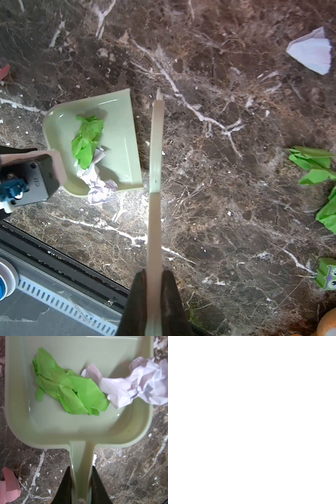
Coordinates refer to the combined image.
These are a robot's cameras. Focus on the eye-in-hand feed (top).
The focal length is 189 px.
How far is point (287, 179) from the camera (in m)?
0.299
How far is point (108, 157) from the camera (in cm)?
29.2
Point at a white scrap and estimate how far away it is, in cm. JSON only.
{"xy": [311, 51], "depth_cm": 24.7}
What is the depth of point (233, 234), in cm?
32.9
